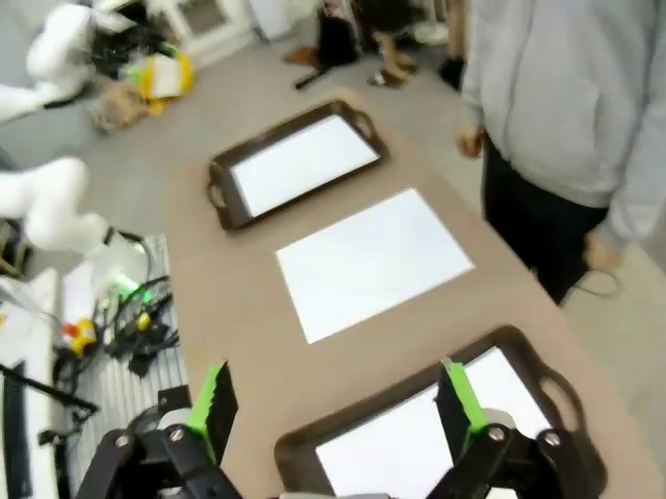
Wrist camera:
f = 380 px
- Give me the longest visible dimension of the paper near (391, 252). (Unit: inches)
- 11.7 in
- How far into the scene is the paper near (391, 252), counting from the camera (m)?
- 0.647 m
